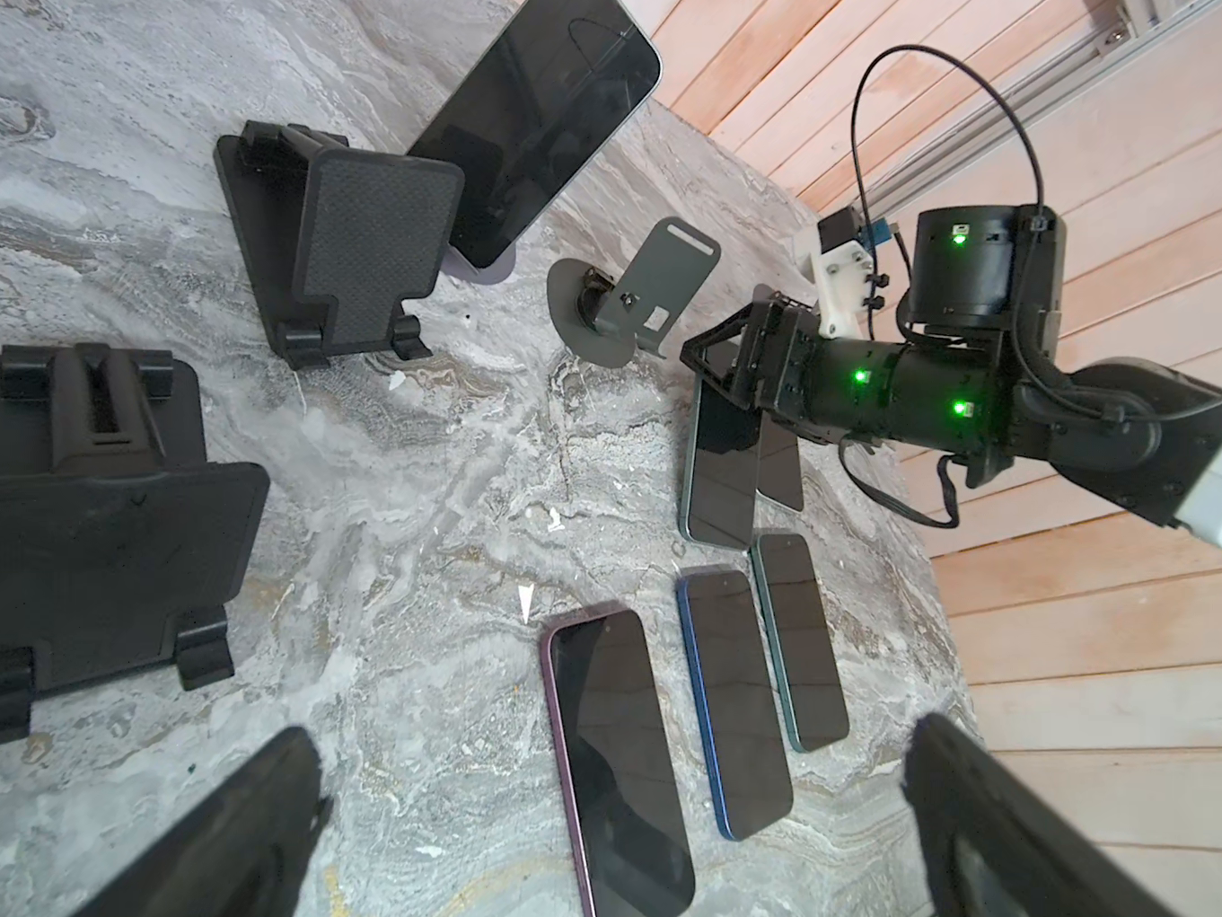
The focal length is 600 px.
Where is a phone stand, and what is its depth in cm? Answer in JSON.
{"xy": [92, 532], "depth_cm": 15.9}
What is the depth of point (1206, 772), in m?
0.553
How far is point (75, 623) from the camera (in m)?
0.180
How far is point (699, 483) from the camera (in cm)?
44.7
